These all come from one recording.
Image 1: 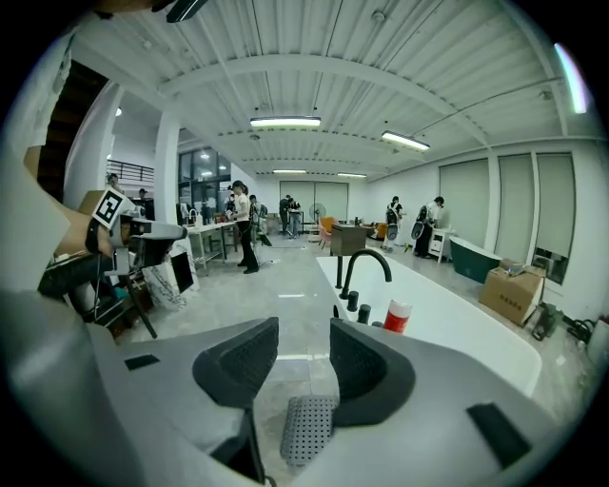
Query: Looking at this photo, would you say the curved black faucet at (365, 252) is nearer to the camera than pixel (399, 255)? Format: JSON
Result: {"result": true}
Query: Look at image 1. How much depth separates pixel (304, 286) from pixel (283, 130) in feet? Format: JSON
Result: {"result_ft": 2.6}
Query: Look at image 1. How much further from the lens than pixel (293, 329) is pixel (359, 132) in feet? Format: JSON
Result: {"result_ft": 5.0}
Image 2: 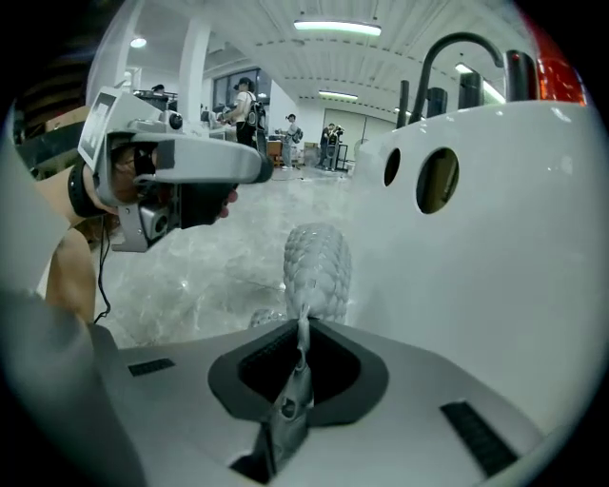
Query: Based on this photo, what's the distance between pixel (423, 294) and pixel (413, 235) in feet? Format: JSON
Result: {"result_ft": 0.3}
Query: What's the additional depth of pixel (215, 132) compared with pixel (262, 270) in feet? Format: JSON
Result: {"result_ft": 3.0}
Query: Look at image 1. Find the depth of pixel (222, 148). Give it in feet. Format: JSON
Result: {"result_ft": 10.1}
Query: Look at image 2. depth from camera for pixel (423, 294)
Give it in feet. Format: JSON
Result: {"result_ft": 0.5}
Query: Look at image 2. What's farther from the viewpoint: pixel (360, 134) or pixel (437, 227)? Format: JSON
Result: {"result": "pixel (360, 134)"}
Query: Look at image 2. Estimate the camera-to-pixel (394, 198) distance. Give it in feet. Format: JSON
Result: {"result_ft": 1.0}
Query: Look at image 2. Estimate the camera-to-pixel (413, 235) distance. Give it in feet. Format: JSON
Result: {"result_ft": 0.7}
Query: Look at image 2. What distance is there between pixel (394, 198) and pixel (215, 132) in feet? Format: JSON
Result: {"result_ft": 7.9}
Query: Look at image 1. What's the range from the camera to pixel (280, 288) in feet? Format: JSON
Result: {"result_ft": 6.2}
